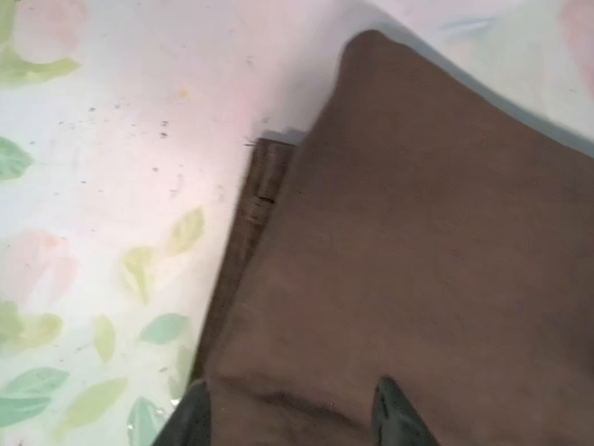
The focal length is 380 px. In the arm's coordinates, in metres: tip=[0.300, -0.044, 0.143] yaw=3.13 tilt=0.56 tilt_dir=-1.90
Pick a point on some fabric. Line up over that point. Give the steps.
Fabric: at (497, 274)
Going straight down, the gripper lands at: (244, 282)
Error right in the picture ≈ 0.151 m
Error up in the picture ≈ 0.001 m
Picture right, in the arm's axes = (cos(yaw), sin(yaw)) = (cos(3.13), sin(3.13)) = (-1.000, 0.012)
Picture up, in the arm's axes = (-sin(yaw), cos(yaw)) = (-0.012, -1.000)
Move = error right * picture right + error up * picture up = 0.151 * (-1.000, 0.012) + 0.001 * (-0.012, -1.000) = (-0.151, 0.001) m
Goal = tip + move = (0.300, -0.044) + (-0.151, 0.001) = (0.149, -0.043) m
Distance to move = sqrt((-0.151)^2 + 0.001^2) = 0.151 m
Lined up before moving (within 0.02 m)? 0.151 >= 0.02, so no
